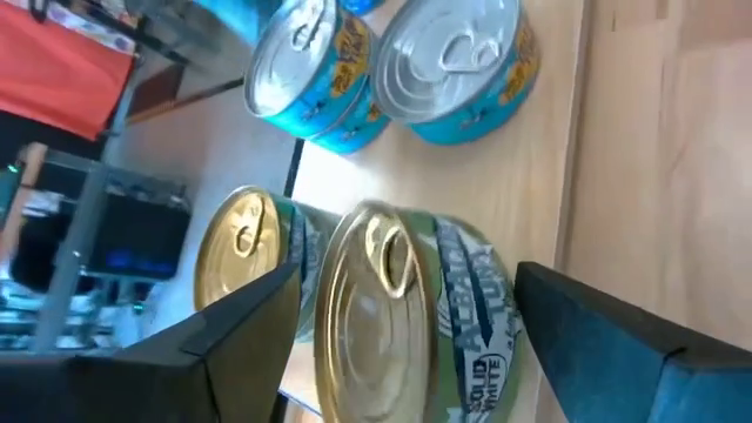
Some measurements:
Question: Along the gripper frame's vertical axis, how far is the silver-lidded tin @ (458,60) from where the gripper points in inches? Format: JSON Count down as positive.
Answer: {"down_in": -2.5}

Question: How far is the green-labelled albacore tuna tin @ (418,323) beyond where the jaws currently end, along the gripper axis in inches? Format: JSON
Answer: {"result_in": 0.3}

Question: How much more must the gripper move forward for its fingers to be level with the silver-lidded tin @ (458,60) in inches? Format: JSON
Answer: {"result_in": 4.0}

Question: Can you see if the silver-lidded tin @ (458,60) is left of the fingertips? Format: JSON
Answer: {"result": false}

Question: how much to nudge the hand left or right for the green-labelled albacore tuna tin @ (418,323)
Report lengths in inches. Format: JSON Use signs: + is left.
Answer: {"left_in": -0.1}

Question: From the wrist camera's point of view, how high or low is the green-labelled albacore tuna tin @ (418,323) relative to the gripper's aim in inches? Format: JSON Positive means down.
Answer: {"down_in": 0.8}

